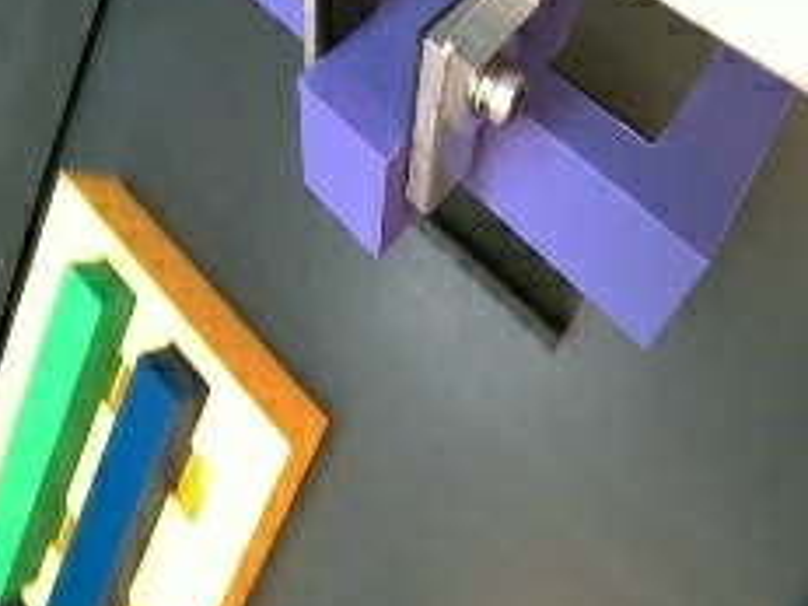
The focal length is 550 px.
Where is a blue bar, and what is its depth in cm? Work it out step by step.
Pixel: (120, 520)
Opposite edges: (86, 505), (151, 530)
Size in pixels = sqrt((151 - 86)^2 + (530 - 505)^2) = 70 px
Actual size ≈ 4.3 cm
Distance from the camera = focal length * actual size / size in pixels = 550 * 4.3 / 70 = 33.8 cm
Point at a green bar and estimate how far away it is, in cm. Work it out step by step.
Pixel: (57, 422)
Opposite edges: (17, 421), (83, 443)
Size in pixels = sqrt((83 - 17)^2 + (443 - 421)^2) = 70 px
Actual size ≈ 4.5 cm
Distance from the camera = focal length * actual size / size in pixels = 550 * 4.5 / 70 = 35.4 cm
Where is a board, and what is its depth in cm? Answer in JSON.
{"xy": [246, 471], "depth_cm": 33.1}
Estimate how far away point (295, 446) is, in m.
0.327
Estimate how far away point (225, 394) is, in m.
0.337
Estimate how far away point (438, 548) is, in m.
0.337
